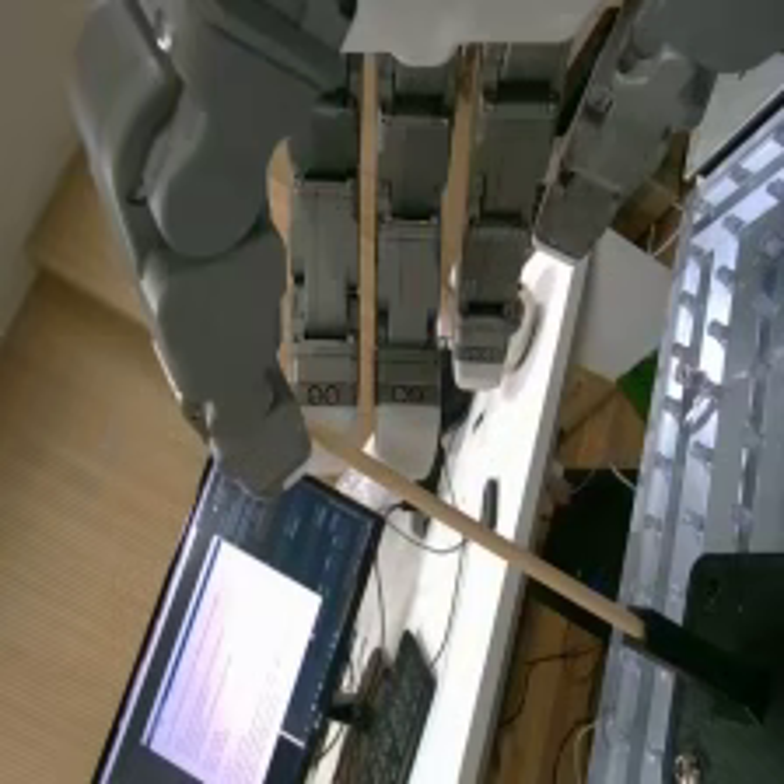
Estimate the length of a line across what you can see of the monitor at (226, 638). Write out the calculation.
Actual size ≈ 32.8 cm
Edge pixels: (154, 612), (338, 679)
Apparent size = sqrt((338 - 154)^2 + (679 - 612)^2) = 196 px
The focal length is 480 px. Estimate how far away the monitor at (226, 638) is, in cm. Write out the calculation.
Depth = focal length * actual size / apparent size = 480 * 32.8 / 196 = 80.3 cm
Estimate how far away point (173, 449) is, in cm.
245.4
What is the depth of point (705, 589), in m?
0.184
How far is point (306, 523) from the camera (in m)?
0.846
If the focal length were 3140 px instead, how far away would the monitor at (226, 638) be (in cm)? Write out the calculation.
Depth = focal length * actual size / apparent size = 3140 * 32.8 / 196 = 525.5 cm
